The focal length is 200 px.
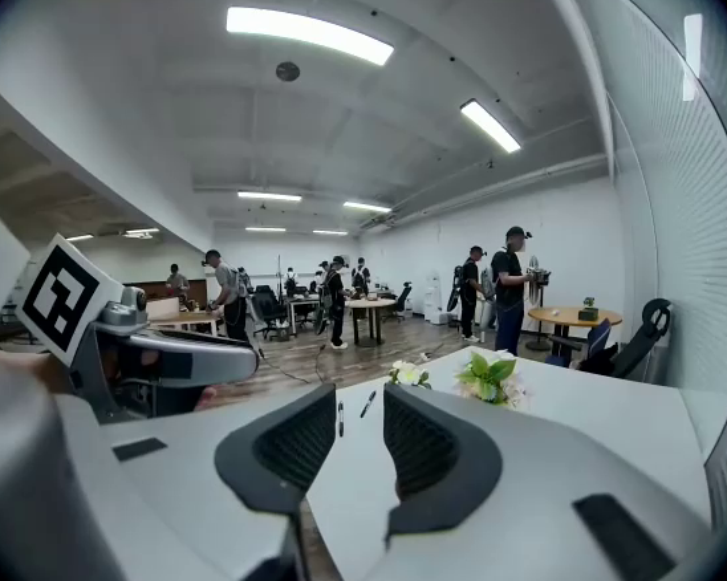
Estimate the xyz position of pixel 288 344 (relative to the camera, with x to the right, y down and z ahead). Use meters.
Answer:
(-1.342, 0.970, 3.404)

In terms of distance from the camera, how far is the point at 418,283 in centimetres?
530.0

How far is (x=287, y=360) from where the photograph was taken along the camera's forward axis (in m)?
2.714

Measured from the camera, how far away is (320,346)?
129.89 inches

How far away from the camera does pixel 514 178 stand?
2.691 m

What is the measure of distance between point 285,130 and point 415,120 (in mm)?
2124

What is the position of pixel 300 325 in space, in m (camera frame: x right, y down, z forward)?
(-1.445, 0.812, 4.444)

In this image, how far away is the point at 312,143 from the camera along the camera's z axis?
3.050 meters

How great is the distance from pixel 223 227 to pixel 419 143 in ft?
18.617

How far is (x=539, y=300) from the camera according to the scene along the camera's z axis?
2549 mm

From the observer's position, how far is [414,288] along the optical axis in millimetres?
5417

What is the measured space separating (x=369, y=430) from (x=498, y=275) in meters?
1.909

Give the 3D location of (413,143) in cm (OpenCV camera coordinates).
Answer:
(92.2, -268.8, 313.4)

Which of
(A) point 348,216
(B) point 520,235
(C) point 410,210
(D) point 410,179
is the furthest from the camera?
(A) point 348,216

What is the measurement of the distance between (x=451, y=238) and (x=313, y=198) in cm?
350.2

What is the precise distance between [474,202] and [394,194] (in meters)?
1.996

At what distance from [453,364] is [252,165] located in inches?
180.85

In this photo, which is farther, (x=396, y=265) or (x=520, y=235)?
(x=396, y=265)

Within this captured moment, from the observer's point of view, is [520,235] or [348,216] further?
[348,216]

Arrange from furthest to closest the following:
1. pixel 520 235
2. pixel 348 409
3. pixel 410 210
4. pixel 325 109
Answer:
1. pixel 410 210
2. pixel 325 109
3. pixel 520 235
4. pixel 348 409

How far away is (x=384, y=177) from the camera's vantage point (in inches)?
163.97

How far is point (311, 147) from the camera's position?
314.9cm

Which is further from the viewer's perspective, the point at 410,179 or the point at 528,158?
the point at 410,179
